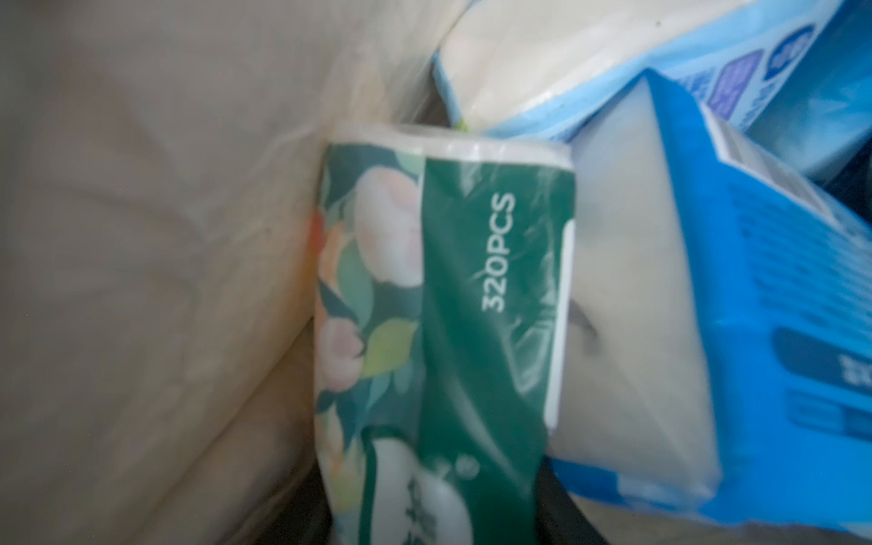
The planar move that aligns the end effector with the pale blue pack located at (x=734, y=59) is 7.8 cm to the right and 9.7 cm up.
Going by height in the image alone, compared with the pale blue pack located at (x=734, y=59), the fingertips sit lower.
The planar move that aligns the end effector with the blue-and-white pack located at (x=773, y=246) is 6.5 cm to the right and 6.5 cm up.
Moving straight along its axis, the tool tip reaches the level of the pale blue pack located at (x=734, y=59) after 3.0 cm.
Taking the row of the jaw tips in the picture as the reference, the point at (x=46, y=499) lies below it.
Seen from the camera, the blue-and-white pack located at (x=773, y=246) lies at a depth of 5.8 cm.
